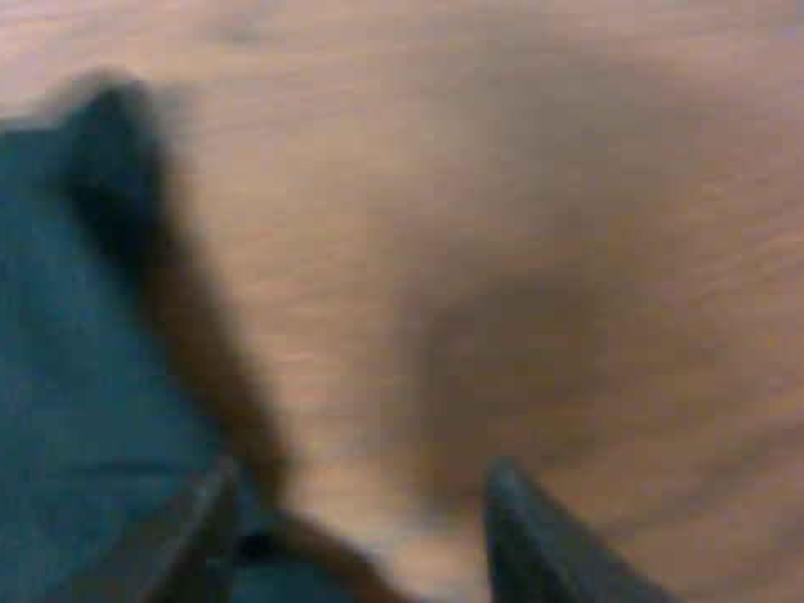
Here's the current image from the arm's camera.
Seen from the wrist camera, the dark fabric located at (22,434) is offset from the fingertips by 12.1 cm left.
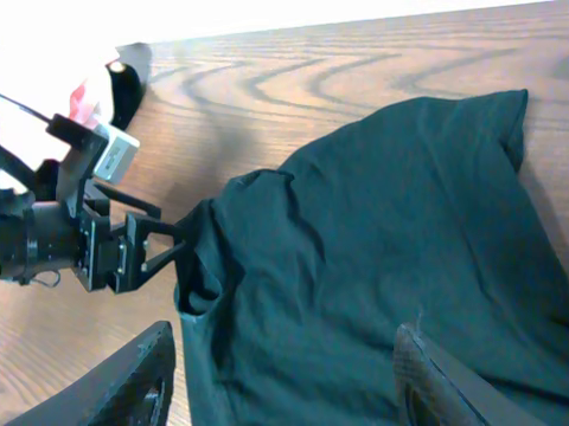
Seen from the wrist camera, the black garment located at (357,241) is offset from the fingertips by 6.3 cm right.
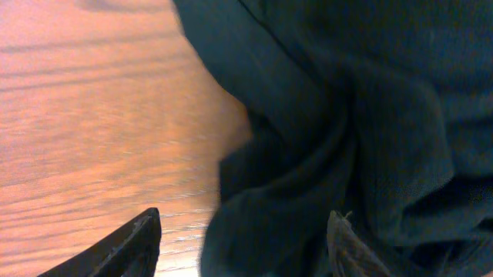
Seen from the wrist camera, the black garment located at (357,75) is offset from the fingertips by 6.6 cm right.
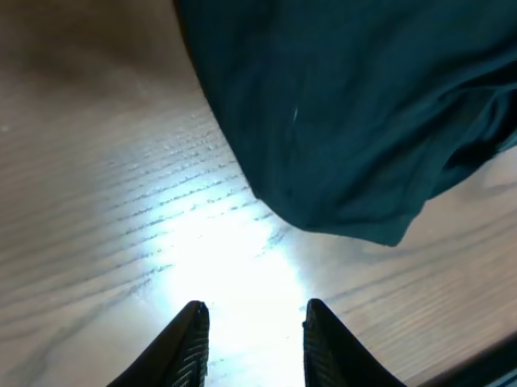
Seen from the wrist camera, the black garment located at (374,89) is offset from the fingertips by 6.8 cm right.
